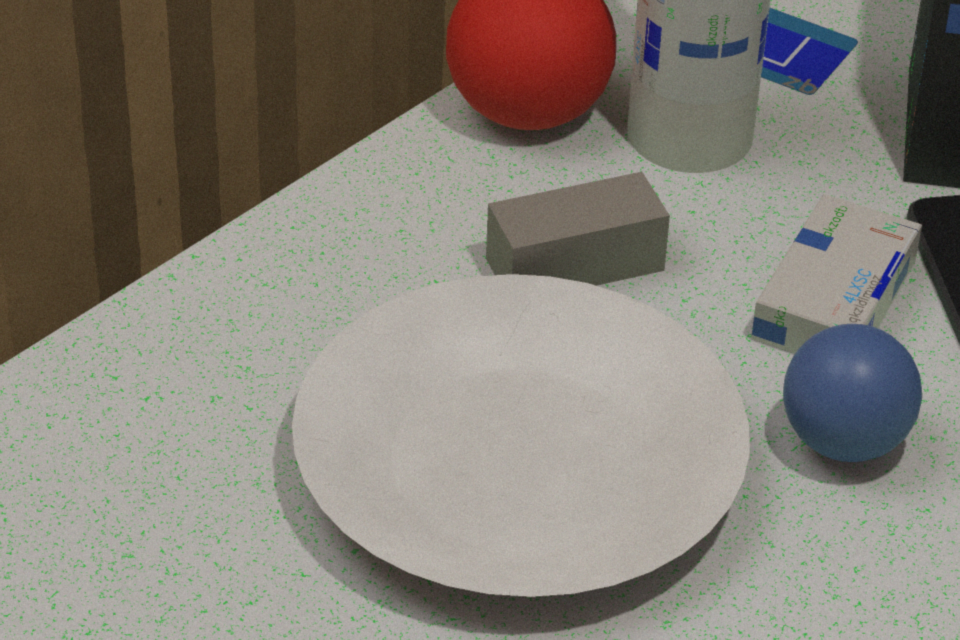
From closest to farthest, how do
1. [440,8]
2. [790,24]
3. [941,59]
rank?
[941,59] < [790,24] < [440,8]

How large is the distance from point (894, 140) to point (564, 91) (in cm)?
16.5

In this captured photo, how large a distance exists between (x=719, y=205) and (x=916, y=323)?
113 millimetres

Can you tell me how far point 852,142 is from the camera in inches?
49.54

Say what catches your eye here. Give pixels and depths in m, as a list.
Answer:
- plate (521,435): 1.100 m
- block (581,232): 1.154 m

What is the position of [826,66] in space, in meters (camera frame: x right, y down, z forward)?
(0.170, -0.124, 1.301)

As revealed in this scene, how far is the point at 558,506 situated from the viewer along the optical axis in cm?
107.0

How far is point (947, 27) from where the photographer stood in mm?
1176

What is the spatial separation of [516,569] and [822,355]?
0.504ft

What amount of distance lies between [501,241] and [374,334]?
0.255ft

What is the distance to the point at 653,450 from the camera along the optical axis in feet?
3.588

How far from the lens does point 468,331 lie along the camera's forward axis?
1134mm

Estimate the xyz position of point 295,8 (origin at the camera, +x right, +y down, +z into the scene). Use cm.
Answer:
(-12.3, -20.7, 176.2)

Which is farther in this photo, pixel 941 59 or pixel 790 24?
pixel 790 24

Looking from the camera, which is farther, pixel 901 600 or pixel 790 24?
pixel 790 24

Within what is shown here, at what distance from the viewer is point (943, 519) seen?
3.531 feet

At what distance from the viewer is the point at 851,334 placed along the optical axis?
1074 millimetres

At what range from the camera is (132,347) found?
3.737 ft
